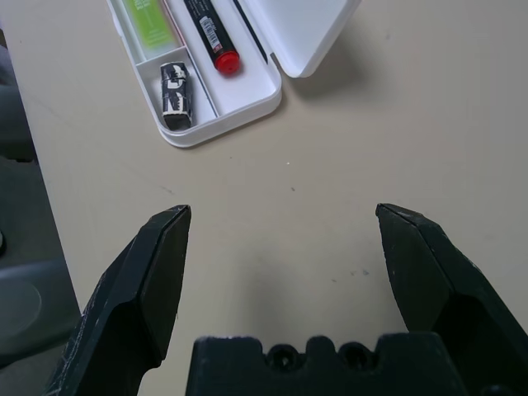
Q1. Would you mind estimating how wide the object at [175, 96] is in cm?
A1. 1.7

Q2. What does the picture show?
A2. A robot gripper is over a beige tabletop, near an open white case holding a marker with a red end and other small items.

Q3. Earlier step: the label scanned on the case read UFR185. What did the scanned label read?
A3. UFR185

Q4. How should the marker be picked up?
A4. Grip it gently around its barrel.

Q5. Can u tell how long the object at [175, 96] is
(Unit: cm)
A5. 4.6

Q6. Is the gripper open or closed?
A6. The gripper is open.

